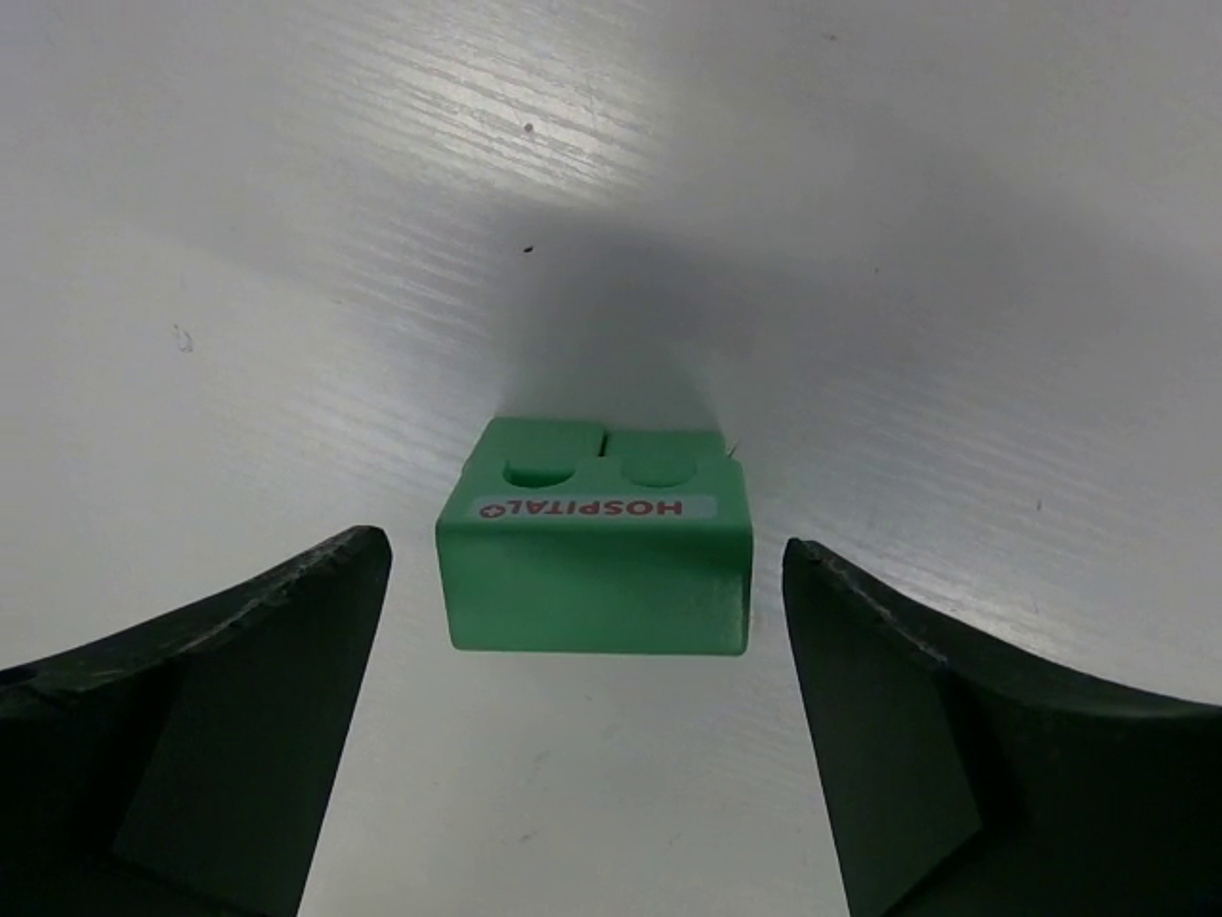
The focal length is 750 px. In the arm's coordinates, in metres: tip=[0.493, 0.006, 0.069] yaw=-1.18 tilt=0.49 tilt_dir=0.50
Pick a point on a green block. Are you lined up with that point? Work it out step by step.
Green block: pixel (592, 539)
Where the gripper would land: (580, 549)
Error right in the image ≈ 0.003 m
Error up in the image ≈ 0.008 m
Image right, in the arm's axes = (cos(yaw), sin(yaw)) = (cos(-1.18), sin(-1.18)) = (0.381, -0.925)
Image up, in the arm's axes = (-sin(yaw), cos(yaw)) = (0.925, 0.381)
Move = error right * image right + error up * image up = 0.003 * (0.381, -0.925) + 0.008 * (0.925, 0.381) = (0.009, 0.000) m
Goal = tip + move = (0.493, 0.006) + (0.009, 0.000) = (0.502, 0.006) m
Distance to move = sqrt(0.009^2 + 0.000^2) = 0.009 m
Lined up (within 0.02 m)? 0.009 < 0.02, so yes
